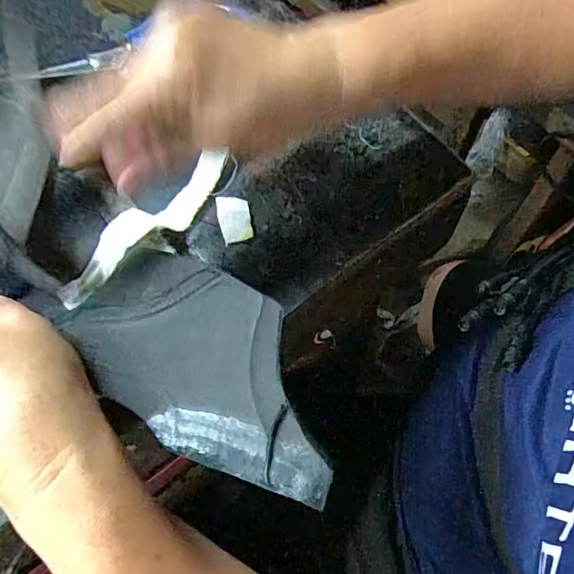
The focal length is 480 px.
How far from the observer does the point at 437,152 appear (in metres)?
0.34

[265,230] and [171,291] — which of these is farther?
[265,230]

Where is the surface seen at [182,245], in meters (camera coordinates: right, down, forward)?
(-0.068, -0.026, 0.324)

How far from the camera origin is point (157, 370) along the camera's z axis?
0.706ft

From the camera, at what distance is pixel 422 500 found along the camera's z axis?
0.35 metres

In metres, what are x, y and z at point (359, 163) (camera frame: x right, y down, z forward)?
(0.051, -0.083, 0.336)

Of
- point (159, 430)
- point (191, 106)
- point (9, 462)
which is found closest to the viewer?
point (9, 462)

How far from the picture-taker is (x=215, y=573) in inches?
7.55

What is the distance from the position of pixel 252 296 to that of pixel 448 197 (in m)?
0.17

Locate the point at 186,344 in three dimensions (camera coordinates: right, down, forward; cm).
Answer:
(-4.6, 2.7, 22.0)

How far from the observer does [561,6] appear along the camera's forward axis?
0.868 feet

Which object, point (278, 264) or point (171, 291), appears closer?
point (171, 291)

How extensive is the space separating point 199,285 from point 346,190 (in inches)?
5.32

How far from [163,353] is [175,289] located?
38 millimetres

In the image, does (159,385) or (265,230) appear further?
(265,230)

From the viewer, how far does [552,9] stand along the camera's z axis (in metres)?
0.27

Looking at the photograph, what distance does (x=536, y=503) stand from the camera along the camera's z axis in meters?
0.22

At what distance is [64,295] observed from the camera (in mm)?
284

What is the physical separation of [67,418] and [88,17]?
374mm

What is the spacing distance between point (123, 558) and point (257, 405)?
2.92 inches

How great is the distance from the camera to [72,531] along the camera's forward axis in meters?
0.17

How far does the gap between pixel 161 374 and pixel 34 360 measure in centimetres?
4.9

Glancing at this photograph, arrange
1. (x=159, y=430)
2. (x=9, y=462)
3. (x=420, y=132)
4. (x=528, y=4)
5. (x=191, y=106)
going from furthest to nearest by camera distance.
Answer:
(x=420, y=132)
(x=528, y=4)
(x=191, y=106)
(x=159, y=430)
(x=9, y=462)
